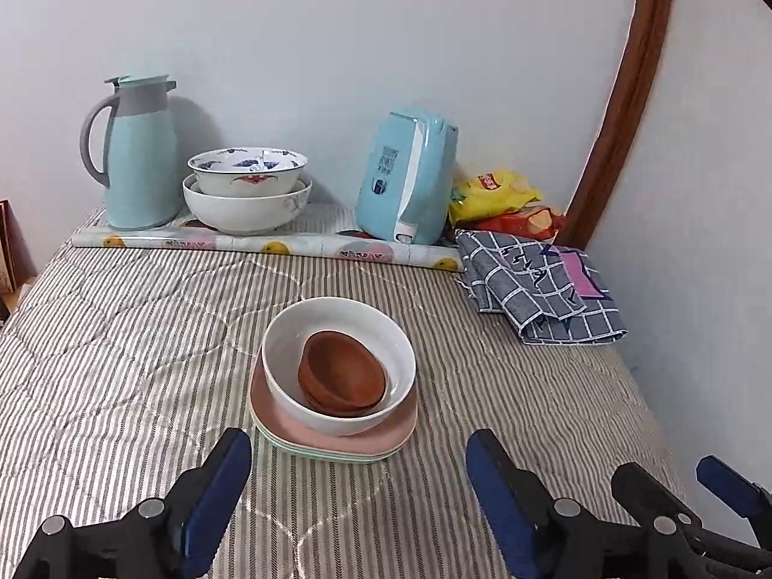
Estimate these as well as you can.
From the viewpoint of someone looking out from the camera, is the blue kettle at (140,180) on their left or right?
Answer: left
After a quarter turn to the left, which edge would the blue kettle be closer to, the bottom or top?
Answer: bottom
